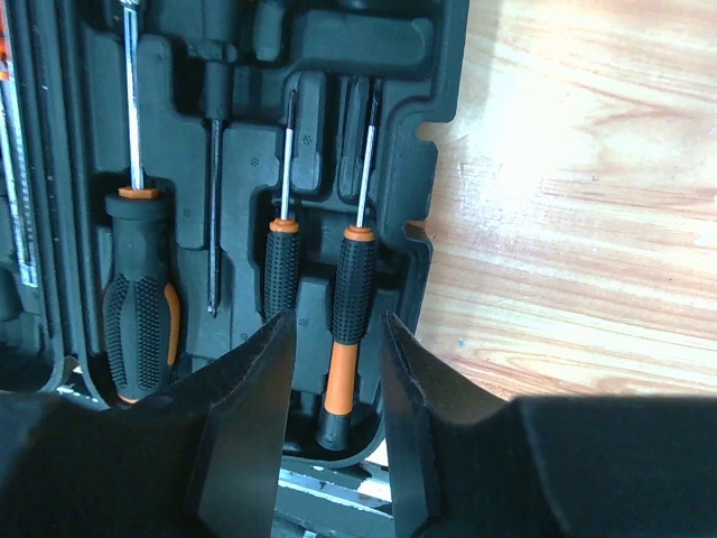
How much lateral travel brings the tool tip in line with the slim screwdriver at (348, 304) in cm? Reply in plain English. Answer: Estimate: 0.4 centimetres to the right.
Would the hand remain short of the slim screwdriver at (348, 304) following a 3 centimetres forward move along its axis? True or false? Answer: False.
